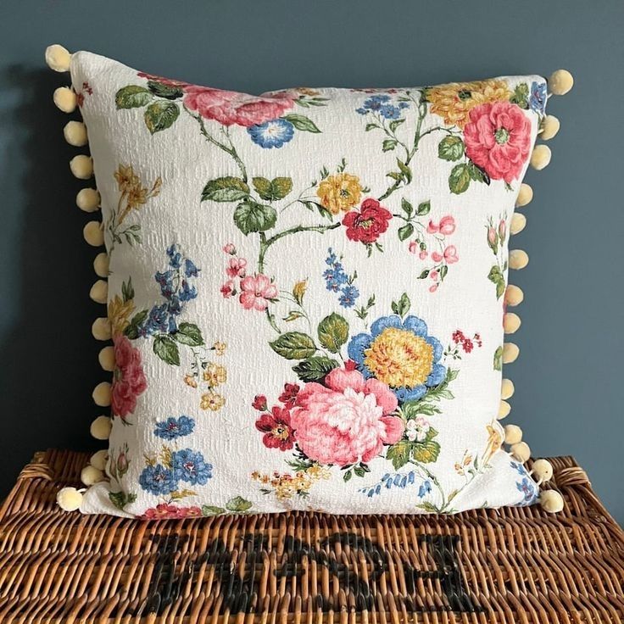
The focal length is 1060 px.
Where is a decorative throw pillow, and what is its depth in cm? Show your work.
Location: (306, 292)
Edge pixels: (47, 58), (560, 499)
Size in the image = √((560 - 47)² + (499 - 58)²) = 676 px
True size ≈ 60.0 cm
Distance from the camera = focal length · true size / size in the image = 1060 · 60.0 / 676 = 94.1 cm
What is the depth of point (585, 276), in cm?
112.0
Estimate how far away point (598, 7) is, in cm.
106.2
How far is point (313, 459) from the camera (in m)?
0.94
